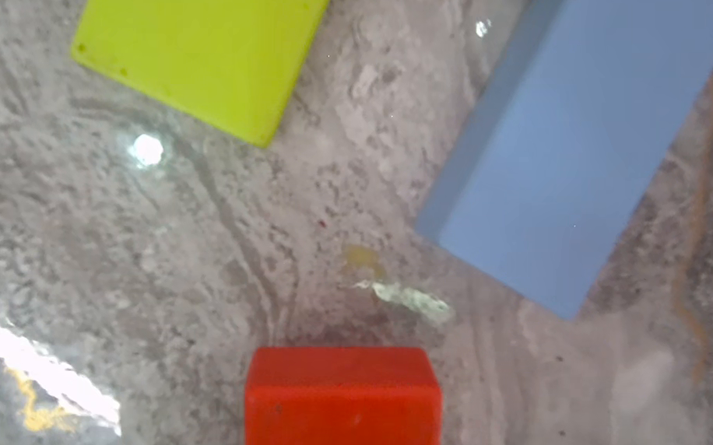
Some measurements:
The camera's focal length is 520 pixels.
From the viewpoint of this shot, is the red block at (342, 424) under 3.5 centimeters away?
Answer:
No
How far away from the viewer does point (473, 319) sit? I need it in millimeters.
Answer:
104 millimeters
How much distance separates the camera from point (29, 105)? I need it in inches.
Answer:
3.3 inches
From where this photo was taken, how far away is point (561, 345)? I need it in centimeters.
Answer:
10.9 centimeters
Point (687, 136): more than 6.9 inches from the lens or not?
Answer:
No
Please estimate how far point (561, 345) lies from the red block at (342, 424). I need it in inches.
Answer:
2.2 inches
